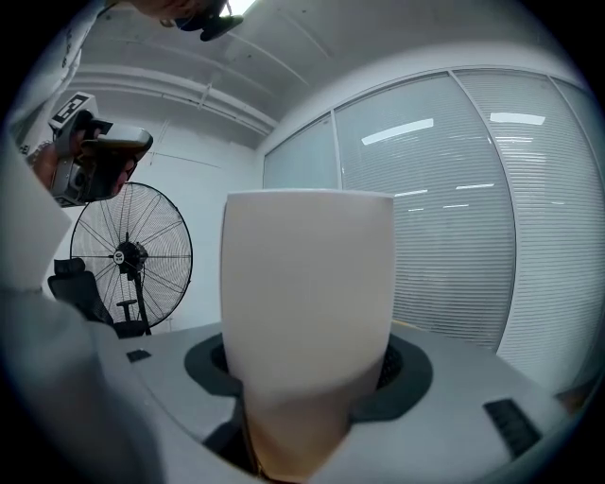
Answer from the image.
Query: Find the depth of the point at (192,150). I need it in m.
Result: 1.362
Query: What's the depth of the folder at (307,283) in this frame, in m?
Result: 0.069
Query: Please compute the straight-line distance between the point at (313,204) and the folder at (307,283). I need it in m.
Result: 0.039
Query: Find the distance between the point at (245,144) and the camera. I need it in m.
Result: 1.906
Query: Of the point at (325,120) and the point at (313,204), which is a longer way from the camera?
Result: point at (325,120)
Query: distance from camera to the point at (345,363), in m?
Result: 0.069
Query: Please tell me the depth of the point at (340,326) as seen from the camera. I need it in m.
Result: 0.069
